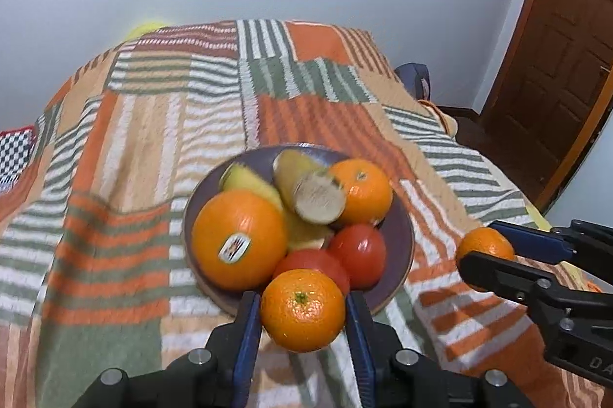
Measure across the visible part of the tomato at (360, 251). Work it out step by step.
Actual span ≈ 4.5 cm
Edges: (346, 227), (377, 280)
Span in pixels = √((377 − 346)² + (280 − 227)²) = 61 px
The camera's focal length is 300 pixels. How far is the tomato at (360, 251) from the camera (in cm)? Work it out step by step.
Distance = focal length × actual span ÷ span in pixels = 300 × 4.5 ÷ 61 = 22.1 cm
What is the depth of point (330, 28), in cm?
56.9
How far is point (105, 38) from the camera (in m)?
0.82
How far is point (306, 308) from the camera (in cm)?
10.4
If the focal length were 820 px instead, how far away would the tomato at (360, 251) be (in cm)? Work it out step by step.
Distance = focal length × actual span ÷ span in pixels = 820 × 4.5 ÷ 61 = 60.5 cm
